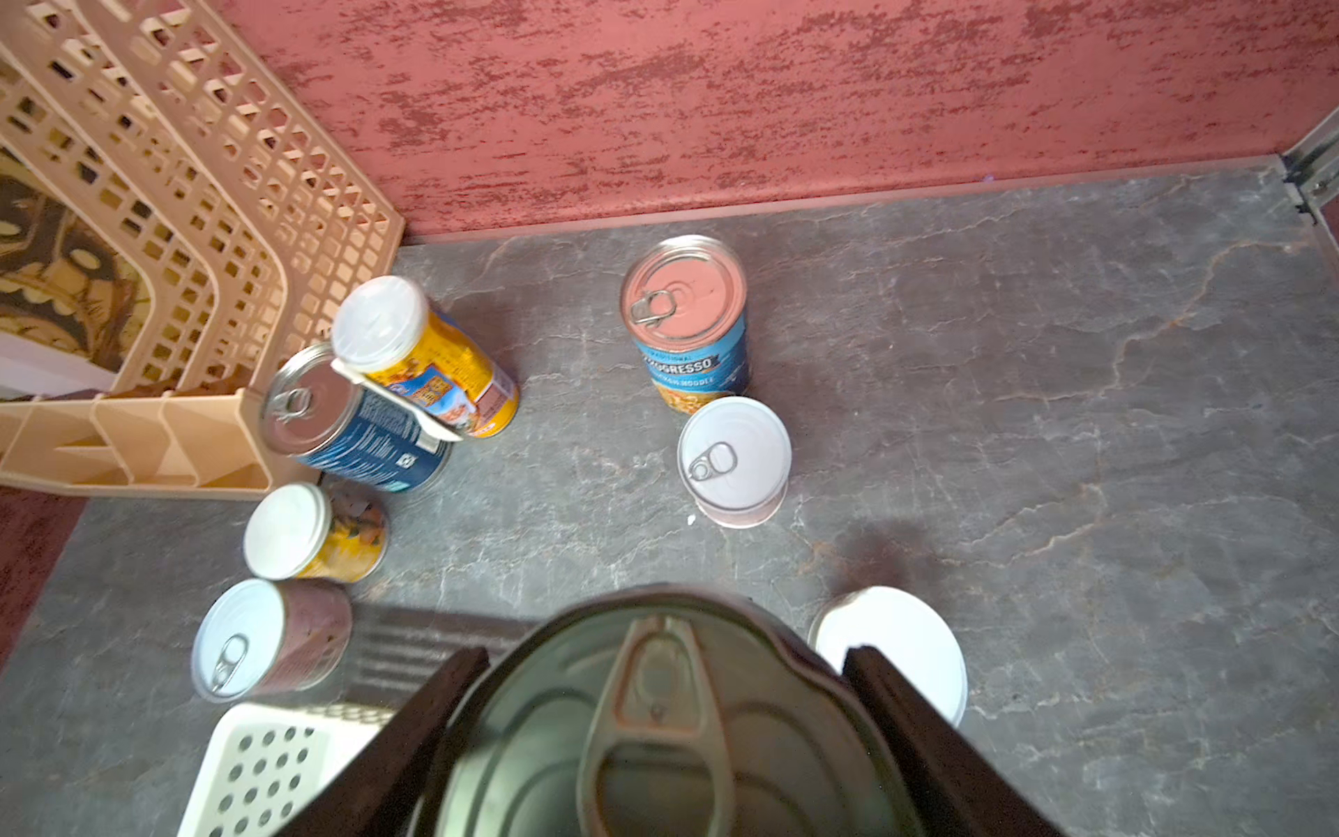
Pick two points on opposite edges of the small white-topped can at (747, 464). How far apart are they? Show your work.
Actual size ≈ 7.4 cm
Edge pixels: (678, 450), (789, 473)
Size in pixels = √((789 - 678)² + (473 - 450)²) = 113 px
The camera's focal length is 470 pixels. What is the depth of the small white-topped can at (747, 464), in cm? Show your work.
Distance from the camera = focal length × actual size / size in pixels = 470 × 7.4 / 113 = 30.8 cm
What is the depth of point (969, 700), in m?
0.290
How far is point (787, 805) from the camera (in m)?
0.064
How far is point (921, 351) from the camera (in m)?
0.376
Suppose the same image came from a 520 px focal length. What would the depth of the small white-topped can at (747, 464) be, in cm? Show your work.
Distance from the camera = focal length × actual size / size in pixels = 520 × 7.4 / 113 = 34.1 cm
